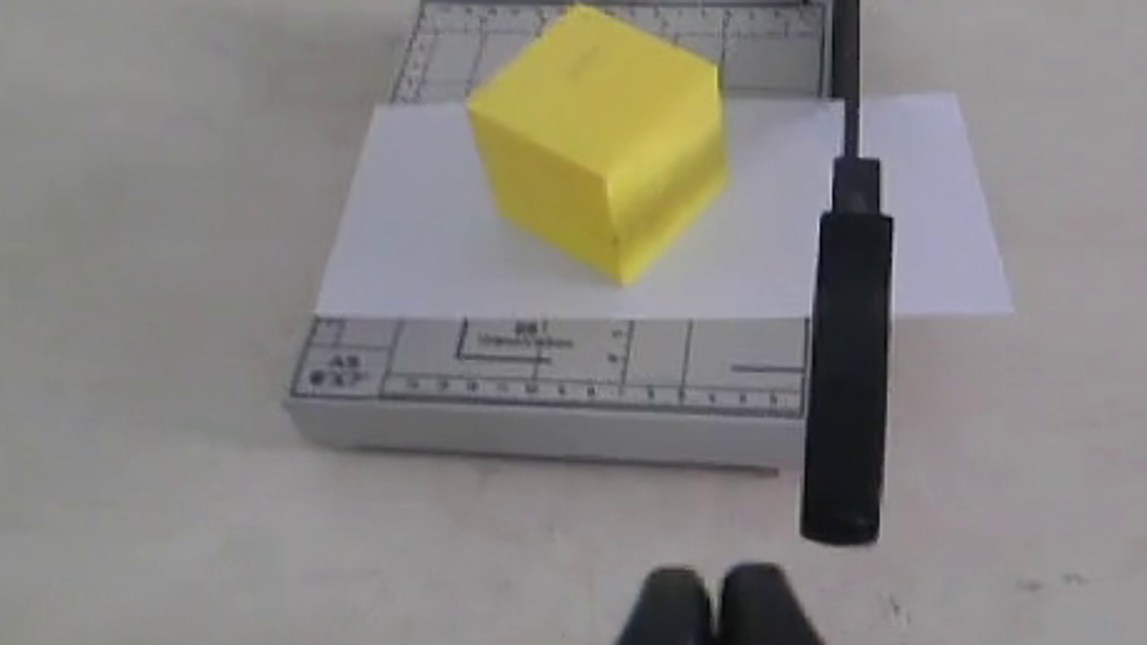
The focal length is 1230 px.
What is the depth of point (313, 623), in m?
0.41
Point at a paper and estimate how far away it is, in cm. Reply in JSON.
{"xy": [428, 251], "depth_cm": 44.6}
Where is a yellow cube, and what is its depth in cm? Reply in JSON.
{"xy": [600, 128], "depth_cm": 39.1}
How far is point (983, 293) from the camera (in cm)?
46.0
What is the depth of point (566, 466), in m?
0.43
